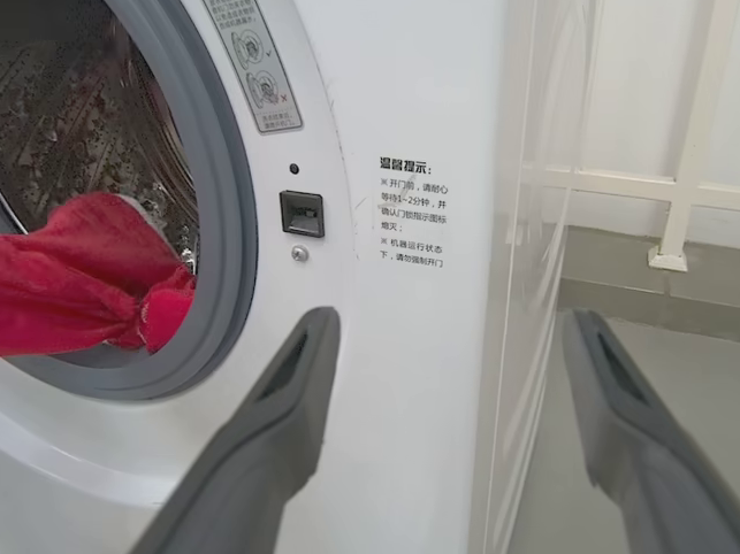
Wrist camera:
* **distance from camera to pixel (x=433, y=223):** 22.8 cm.
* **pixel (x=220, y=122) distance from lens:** 27.1 cm.
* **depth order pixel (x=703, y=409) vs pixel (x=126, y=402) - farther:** Pixel (x=703, y=409).
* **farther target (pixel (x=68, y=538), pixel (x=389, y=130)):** Pixel (x=68, y=538).
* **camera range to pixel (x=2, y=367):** 45.4 cm.
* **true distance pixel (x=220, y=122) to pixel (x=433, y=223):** 11.7 cm.
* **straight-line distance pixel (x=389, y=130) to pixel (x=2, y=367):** 38.8 cm.
